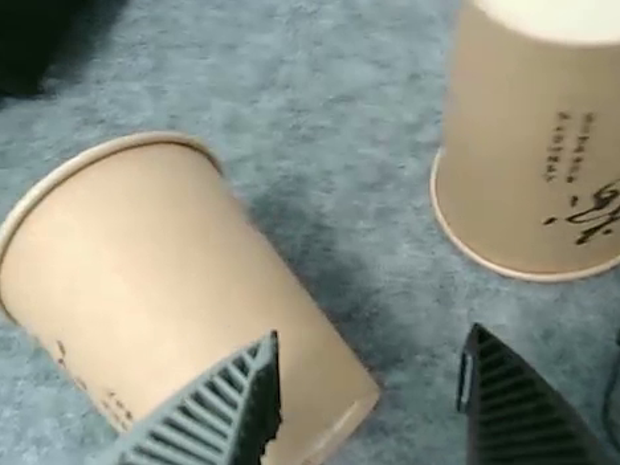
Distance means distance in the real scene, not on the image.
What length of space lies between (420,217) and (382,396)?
61 millimetres

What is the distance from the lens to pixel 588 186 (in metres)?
0.155

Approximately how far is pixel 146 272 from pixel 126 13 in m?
0.177

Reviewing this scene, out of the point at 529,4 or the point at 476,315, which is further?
the point at 476,315

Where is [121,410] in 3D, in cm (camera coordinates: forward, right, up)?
(14.6, -4.5, -4.3)

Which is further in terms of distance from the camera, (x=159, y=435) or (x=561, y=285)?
(x=561, y=285)

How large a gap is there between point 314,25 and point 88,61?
10.2cm

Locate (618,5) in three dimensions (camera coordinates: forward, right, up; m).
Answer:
(0.123, 0.064, 0.047)

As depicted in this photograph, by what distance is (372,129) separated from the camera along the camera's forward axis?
0.222m

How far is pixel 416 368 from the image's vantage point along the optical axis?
0.179m

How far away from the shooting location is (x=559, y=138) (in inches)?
5.64

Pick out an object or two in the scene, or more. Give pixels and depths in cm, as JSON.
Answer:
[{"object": "tipped cup", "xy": [146, 281], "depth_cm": 14.8}]

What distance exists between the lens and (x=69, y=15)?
0.978 ft

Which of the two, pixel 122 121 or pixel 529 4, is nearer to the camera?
pixel 529 4

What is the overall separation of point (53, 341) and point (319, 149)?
11.3cm

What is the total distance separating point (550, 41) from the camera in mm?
124

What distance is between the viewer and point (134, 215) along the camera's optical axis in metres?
0.154

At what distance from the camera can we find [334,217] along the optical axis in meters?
0.208
